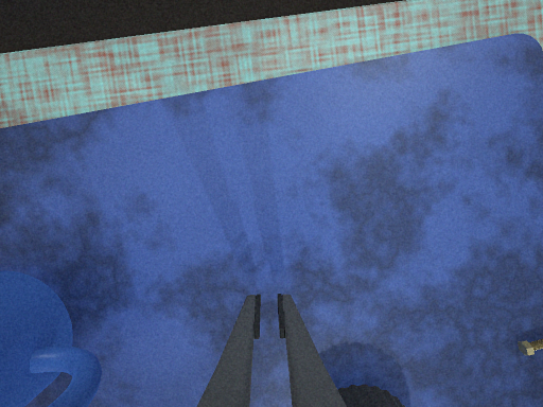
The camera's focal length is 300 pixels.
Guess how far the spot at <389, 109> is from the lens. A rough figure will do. 15 cm
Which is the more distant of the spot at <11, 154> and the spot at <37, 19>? The spot at <37, 19>
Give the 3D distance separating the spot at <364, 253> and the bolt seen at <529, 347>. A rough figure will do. 9 cm
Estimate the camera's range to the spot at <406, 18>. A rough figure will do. 15 cm
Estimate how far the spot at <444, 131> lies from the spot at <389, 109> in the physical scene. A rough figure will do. 3 cm
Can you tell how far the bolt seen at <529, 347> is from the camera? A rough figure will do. 15 cm
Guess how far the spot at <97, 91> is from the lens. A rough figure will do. 15 cm
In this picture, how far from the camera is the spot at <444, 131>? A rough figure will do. 15 cm
